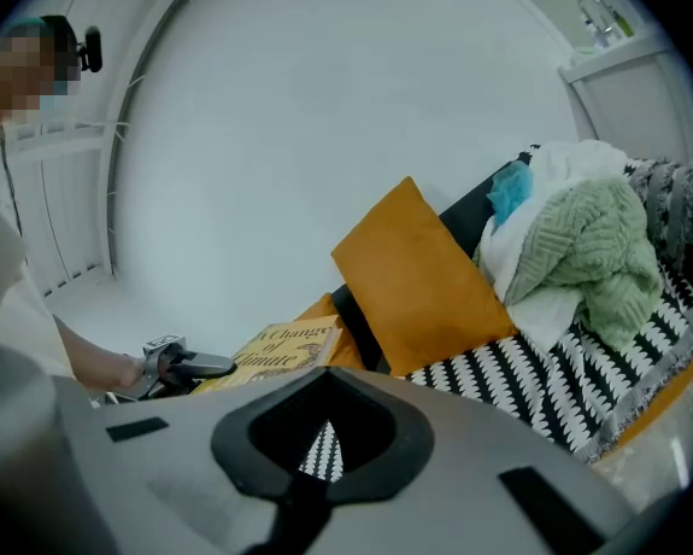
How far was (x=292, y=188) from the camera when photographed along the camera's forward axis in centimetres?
57.8

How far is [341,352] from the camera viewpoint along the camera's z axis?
57.9 cm

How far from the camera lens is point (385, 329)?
1.589 ft

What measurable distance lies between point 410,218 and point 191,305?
1.491 m

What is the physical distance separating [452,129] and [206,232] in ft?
3.543

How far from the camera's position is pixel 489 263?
371 millimetres

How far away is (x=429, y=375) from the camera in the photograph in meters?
0.421

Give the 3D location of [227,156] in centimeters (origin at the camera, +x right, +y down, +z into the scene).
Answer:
(-46.5, -47.6, 54.5)

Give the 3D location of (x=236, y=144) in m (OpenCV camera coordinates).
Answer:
(-0.408, -0.502, 0.517)

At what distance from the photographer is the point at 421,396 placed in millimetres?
69

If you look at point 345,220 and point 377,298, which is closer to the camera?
point 377,298

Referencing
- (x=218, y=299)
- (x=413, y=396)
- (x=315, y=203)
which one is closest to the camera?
(x=413, y=396)

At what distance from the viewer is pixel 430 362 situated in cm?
43.4

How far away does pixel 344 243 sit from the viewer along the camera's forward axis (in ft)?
1.877

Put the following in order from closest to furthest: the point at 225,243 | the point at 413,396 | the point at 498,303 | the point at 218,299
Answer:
the point at 413,396, the point at 498,303, the point at 225,243, the point at 218,299

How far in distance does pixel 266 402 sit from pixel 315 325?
23.8cm

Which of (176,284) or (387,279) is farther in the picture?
(176,284)

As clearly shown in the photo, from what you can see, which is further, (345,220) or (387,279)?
(345,220)

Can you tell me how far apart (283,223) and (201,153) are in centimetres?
50.9

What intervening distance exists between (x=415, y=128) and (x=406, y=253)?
0.367 meters

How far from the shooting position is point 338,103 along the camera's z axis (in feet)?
1.348

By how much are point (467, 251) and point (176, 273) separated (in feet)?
5.201

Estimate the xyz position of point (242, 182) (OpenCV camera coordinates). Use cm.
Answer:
(-40.3, -37.0, 59.5)
